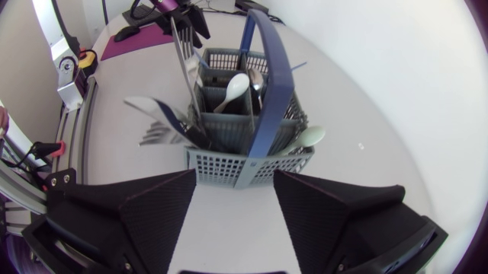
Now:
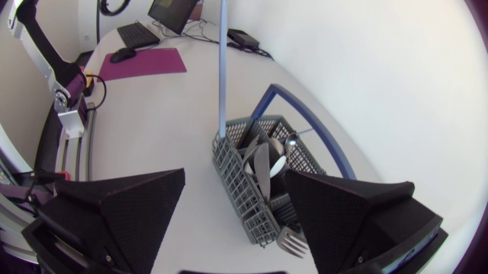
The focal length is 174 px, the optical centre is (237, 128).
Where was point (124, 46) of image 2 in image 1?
[128, 25]
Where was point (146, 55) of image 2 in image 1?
[149, 31]
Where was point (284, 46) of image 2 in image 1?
[294, 10]
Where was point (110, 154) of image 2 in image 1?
[106, 121]
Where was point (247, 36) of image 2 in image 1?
[255, 4]
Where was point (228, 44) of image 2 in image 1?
[235, 13]
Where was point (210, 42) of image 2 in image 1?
[217, 12]
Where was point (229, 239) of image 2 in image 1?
[224, 207]
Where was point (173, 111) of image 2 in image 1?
[173, 75]
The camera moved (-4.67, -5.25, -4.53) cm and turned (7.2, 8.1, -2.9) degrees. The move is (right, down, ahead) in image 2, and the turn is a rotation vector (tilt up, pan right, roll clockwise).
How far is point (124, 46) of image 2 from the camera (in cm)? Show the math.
In image 1: (128, 25)
Lens distortion: too large to triangulate
Depth ≈ 65.6 cm
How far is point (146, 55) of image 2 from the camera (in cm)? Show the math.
In image 1: (149, 31)
Lens distortion: too large to triangulate
Depth ≈ 62.8 cm
